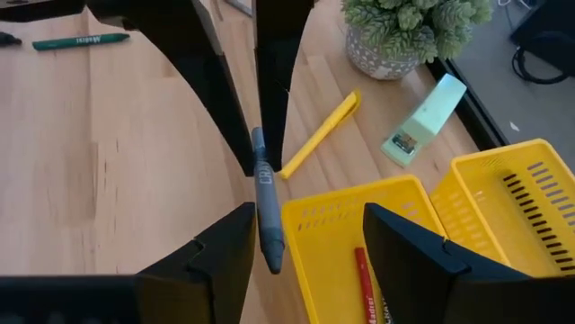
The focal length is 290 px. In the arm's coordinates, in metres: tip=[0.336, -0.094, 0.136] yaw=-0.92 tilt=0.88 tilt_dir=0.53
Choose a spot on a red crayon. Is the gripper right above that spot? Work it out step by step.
Red crayon: at (368, 311)
Where the gripper would land: (274, 274)
Offset right in the picture ≈ 0.074 m
Offset up in the picture ≈ -0.027 m
Picture right, in the arm's axes = (cos(yaw), sin(yaw)) = (cos(-0.92), sin(-0.92)) = (0.606, -0.796)
Picture up, in the arm's axes = (-sin(yaw), cos(yaw)) = (0.796, 0.606)
Move = offset right × picture right + offset up × picture up = 0.074 × (0.606, -0.796) + (-0.027) × (0.796, 0.606) = (0.023, -0.075) m
Target = tip + move = (0.336, -0.094) + (0.023, -0.075) = (0.359, -0.169) m
Distance to move = √(0.023² + (-0.075)²) = 0.078 m
Lined up (within 0.02 m)? 0.078 ≥ 0.02, so no
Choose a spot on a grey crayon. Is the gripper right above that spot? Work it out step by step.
Grey crayon: at (272, 246)
Where the gripper would land: (274, 274)
Offset right in the picture ≈ -0.016 m
Offset up in the picture ≈ -0.016 m, after correcting for the viewing angle (in raw pixels, the point is above the landing spot)
Picture right, in the arm's axes = (cos(yaw), sin(yaw)) = (cos(-0.92), sin(-0.92)) = (0.606, -0.796)
Picture up, in the arm's axes = (-sin(yaw), cos(yaw)) = (0.796, 0.606)
Move = offset right × picture right + offset up × picture up = -0.016 × (0.606, -0.796) + (-0.016) × (0.796, 0.606) = (-0.022, 0.003) m
Target = tip + move = (0.336, -0.094) + (-0.022, 0.003) = (0.314, -0.091) m
Distance to move = √((-0.022)² + 0.003²) = 0.022 m
Lined up (within 0.02 m)? 0.022 ≥ 0.02, so no
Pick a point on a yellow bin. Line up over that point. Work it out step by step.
Yellow bin: at (322, 219)
Where the gripper would land: (274, 274)
Offset right in the picture ≈ 0.037 m
Offset up in the picture ≈ 0.040 m
Picture right, in the arm's axes = (cos(yaw), sin(yaw)) = (cos(-0.92), sin(-0.92)) = (0.606, -0.796)
Picture up, in the arm's axes = (-sin(yaw), cos(yaw)) = (0.796, 0.606)
Move = offset right × picture right + offset up × picture up = 0.037 × (0.606, -0.796) + 0.040 × (0.796, 0.606) = (0.054, -0.005) m
Target = tip + move = (0.336, -0.094) + (0.054, -0.005) = (0.390, -0.099) m
Distance to move = √(0.054² + (-0.005)²) = 0.054 m
Lined up before the move (within 0.02 m)? 0.054 ≥ 0.02, so no
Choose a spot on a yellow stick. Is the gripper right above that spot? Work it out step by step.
Yellow stick: at (344, 111)
Where the gripper would land: (274, 274)
Offset right in the picture ≈ 0.070 m
Offset up in the picture ≈ 0.161 m
Picture right, in the arm's axes = (cos(yaw), sin(yaw)) = (cos(-0.92), sin(-0.92)) = (0.606, -0.796)
Picture up, in the arm's axes = (-sin(yaw), cos(yaw)) = (0.796, 0.606)
Move = offset right × picture right + offset up × picture up = 0.070 × (0.606, -0.796) + 0.161 × (0.796, 0.606) = (0.171, 0.042) m
Target = tip + move = (0.336, -0.094) + (0.171, 0.042) = (0.507, -0.052) m
Distance to move = √(0.171² + 0.042²) = 0.176 m
Lined up (within 0.02 m)? 0.176 ≥ 0.02, so no
